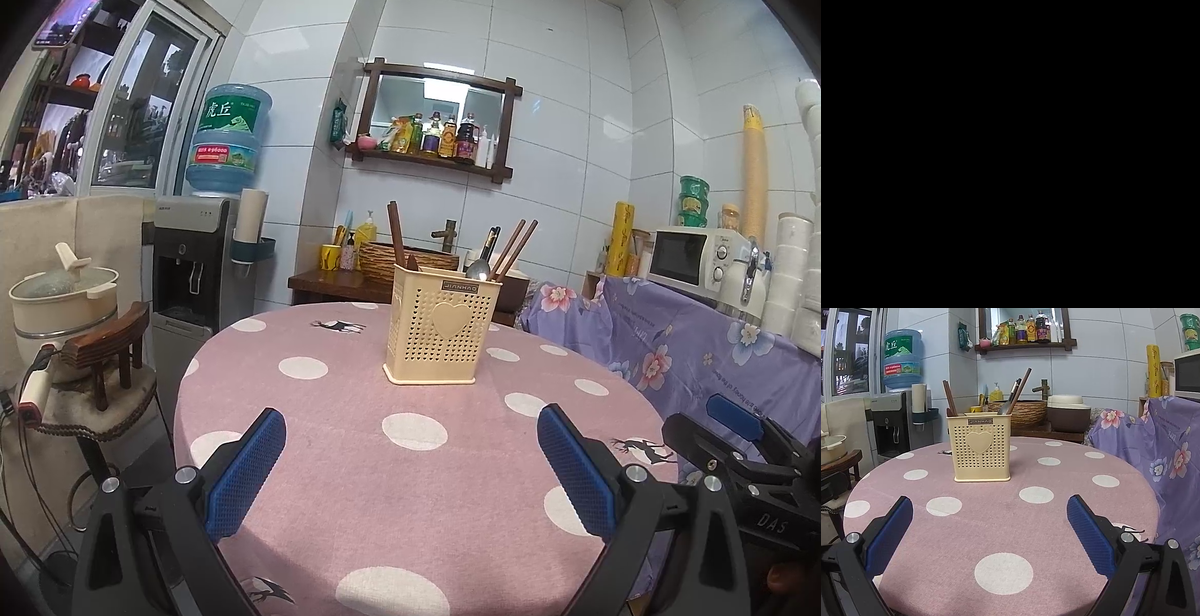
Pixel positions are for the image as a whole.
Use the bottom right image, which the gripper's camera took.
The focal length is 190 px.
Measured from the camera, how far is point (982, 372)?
1396 mm

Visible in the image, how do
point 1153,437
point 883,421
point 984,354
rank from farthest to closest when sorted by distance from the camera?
1. point 984,354
2. point 883,421
3. point 1153,437

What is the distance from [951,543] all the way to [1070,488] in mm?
271

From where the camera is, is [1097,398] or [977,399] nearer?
[1097,398]

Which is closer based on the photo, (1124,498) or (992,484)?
(1124,498)

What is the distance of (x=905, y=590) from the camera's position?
0.535 feet

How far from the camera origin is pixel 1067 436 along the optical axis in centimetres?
94.0

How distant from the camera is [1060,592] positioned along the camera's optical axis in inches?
6.92

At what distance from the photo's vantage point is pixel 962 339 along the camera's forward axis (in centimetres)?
106.5

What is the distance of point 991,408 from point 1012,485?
0.753m

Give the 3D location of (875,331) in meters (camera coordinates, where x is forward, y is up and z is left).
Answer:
(0.867, 0.908, 0.939)

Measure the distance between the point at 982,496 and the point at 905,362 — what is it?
1.002 m

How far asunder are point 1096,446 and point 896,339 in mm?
1265

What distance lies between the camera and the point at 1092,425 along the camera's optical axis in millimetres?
965

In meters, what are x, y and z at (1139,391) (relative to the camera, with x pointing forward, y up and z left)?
(1.131, 0.483, -0.981)

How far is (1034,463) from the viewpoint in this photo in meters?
0.558

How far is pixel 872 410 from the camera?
97.0 centimetres
